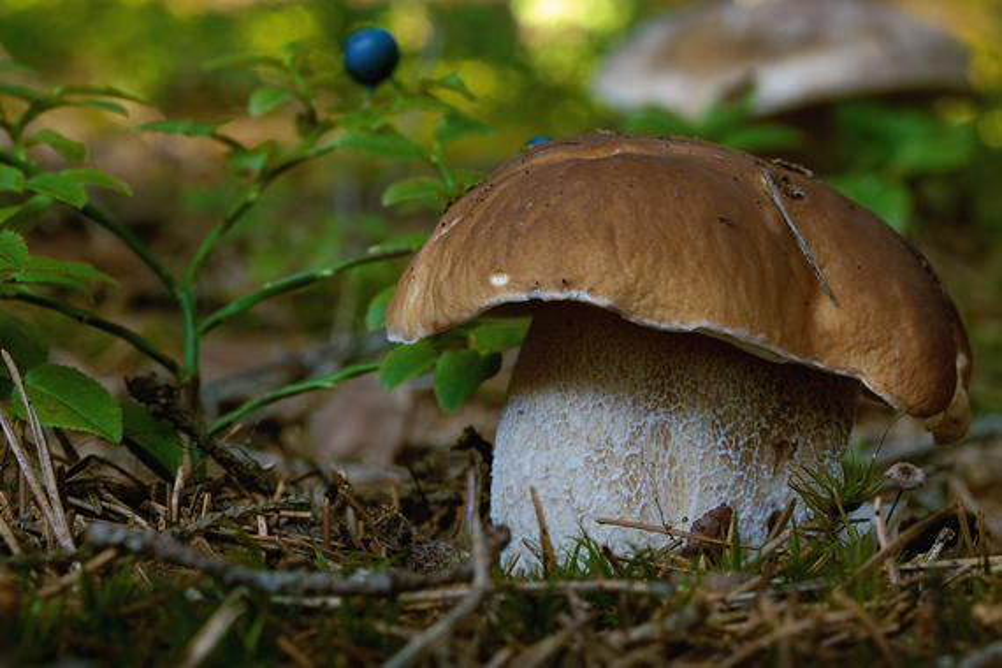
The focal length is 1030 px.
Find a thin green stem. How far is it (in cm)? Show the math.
Location: (294, 285)
Edges: (199, 327), (410, 248)
Size in the image = √((410 − 199)² + (327 − 248)²) = 225 px
Physical size ≈ 3.9 cm
Depth = focal length × physical size / size in the image = 1030 × 3.9 / 225 = 17.9 cm
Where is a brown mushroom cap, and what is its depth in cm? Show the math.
Location: (693, 261)
Edges: (445, 213), (957, 319)
Size in the image = √((957 − 445)² + (319 − 213)²) = 523 px
Physical size ≈ 7.2 cm
Depth = focal length × physical size / size in the image = 1030 × 7.2 / 523 = 14.2 cm
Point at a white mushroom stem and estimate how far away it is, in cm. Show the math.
Location: (653, 429)
Edges: (498, 433), (853, 419)
Size in the image = √((853 − 498)² + (433 − 419)²) = 355 px
Physical size ≈ 5.4 cm
Depth = focal length × physical size / size in the image = 1030 × 5.4 / 355 = 15.7 cm
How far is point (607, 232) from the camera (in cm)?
13.8
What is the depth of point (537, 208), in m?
0.142
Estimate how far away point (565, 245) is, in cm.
13.7
